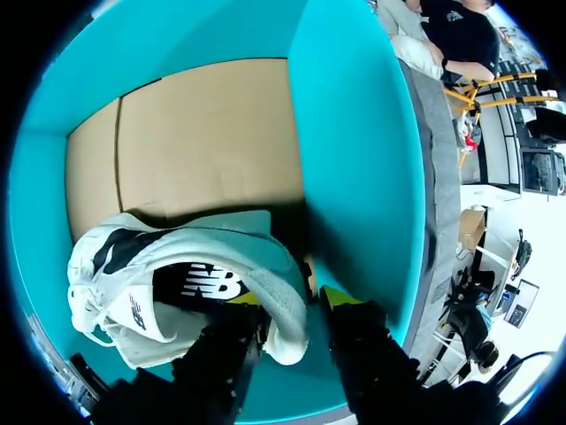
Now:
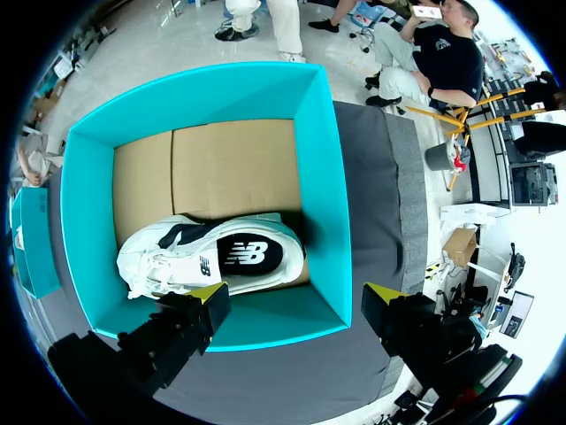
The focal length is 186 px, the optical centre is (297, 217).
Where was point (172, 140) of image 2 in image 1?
[119, 110]
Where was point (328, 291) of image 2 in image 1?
hidden
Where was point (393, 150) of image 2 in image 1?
[424, 111]
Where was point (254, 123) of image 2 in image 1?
[227, 67]
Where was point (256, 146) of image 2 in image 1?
[228, 97]
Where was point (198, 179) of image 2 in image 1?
[147, 156]
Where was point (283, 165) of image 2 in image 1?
[272, 121]
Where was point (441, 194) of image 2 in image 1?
hidden
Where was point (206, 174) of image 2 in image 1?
[156, 148]
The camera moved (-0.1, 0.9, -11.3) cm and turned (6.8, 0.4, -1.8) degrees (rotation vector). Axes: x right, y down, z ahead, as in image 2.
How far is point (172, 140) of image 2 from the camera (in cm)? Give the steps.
Same point in image 1: (119, 110)
Lens distortion: too large to triangulate
Depth by eye ≈ 23.9 cm
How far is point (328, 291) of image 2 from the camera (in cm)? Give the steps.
Same point in image 1: hidden, so can't triangulate
Depth by eye ≈ 22.4 cm
